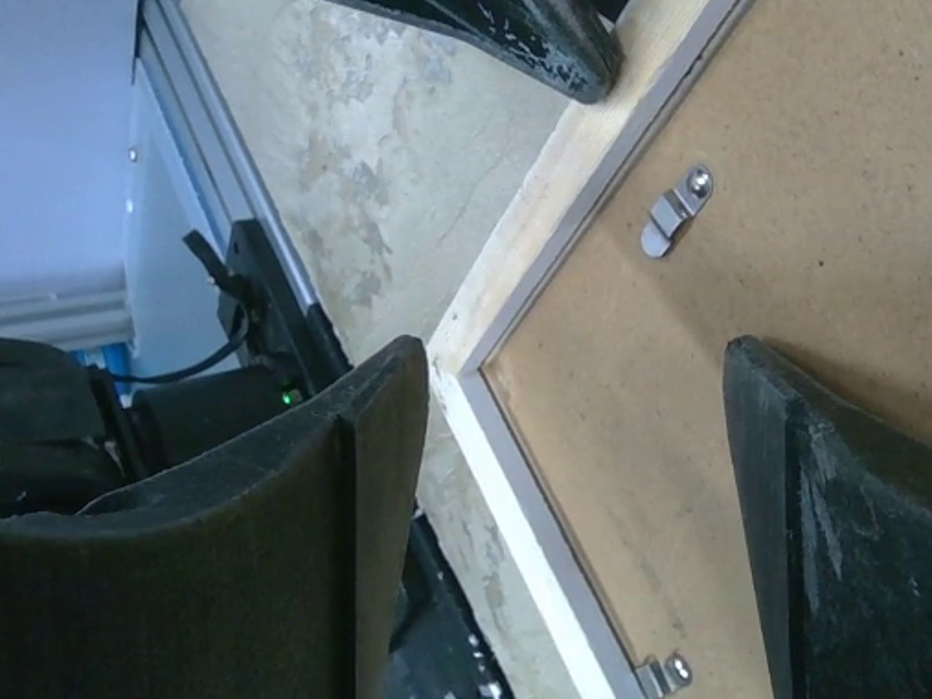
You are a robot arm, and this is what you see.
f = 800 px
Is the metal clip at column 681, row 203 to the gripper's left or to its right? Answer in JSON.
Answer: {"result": "right"}
